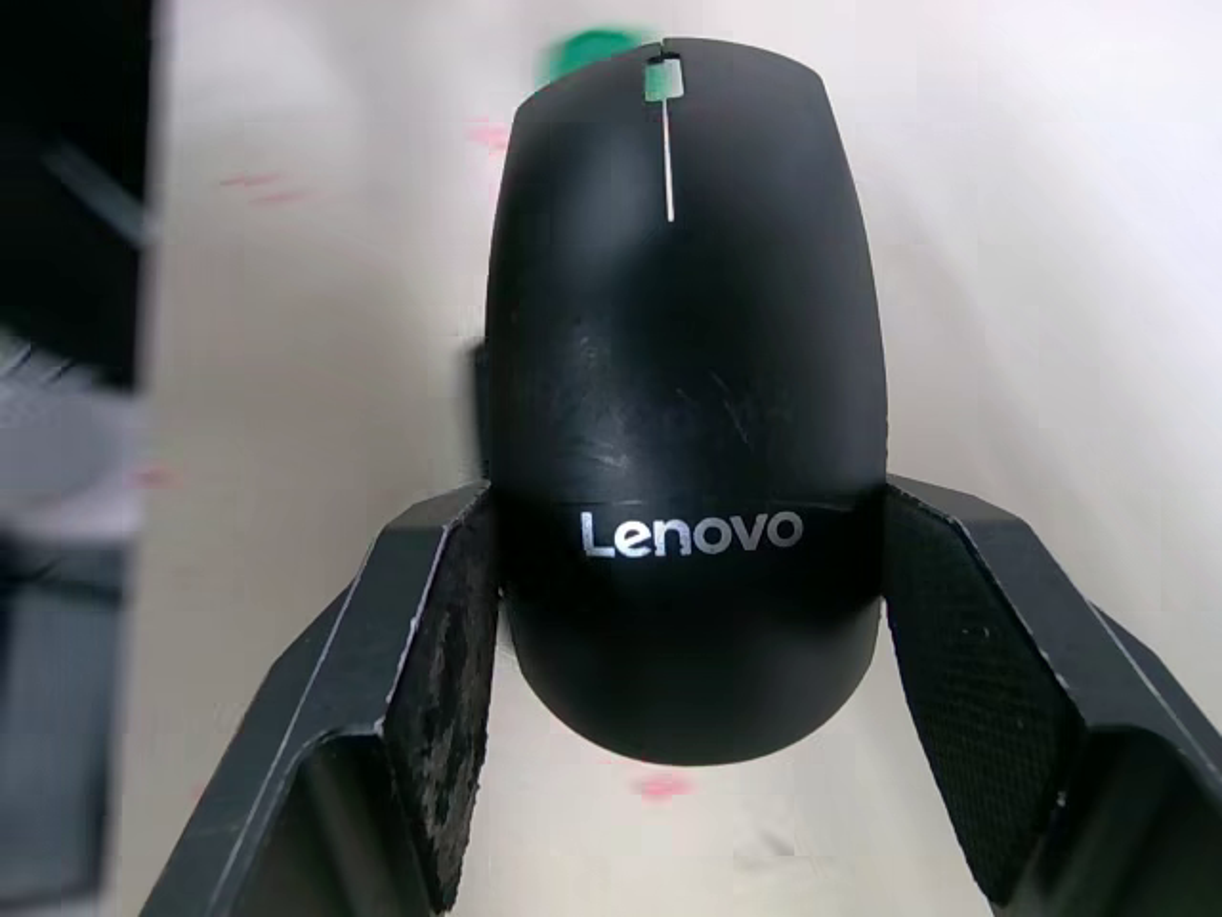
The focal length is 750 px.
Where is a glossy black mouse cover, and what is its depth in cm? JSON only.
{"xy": [690, 386], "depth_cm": 8.7}
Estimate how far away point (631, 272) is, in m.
0.09
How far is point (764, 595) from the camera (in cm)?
8.5
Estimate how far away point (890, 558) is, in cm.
9.2
